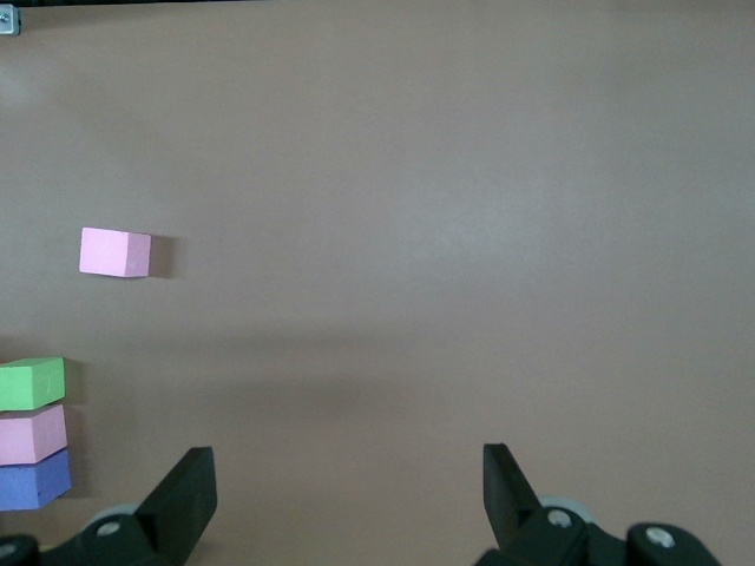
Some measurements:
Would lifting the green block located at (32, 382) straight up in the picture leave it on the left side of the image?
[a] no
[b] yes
[b]
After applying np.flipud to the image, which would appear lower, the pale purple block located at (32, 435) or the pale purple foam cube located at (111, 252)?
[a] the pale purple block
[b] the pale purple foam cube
[b]
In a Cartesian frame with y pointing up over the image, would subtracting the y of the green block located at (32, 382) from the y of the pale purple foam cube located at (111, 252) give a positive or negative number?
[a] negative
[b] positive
[b]
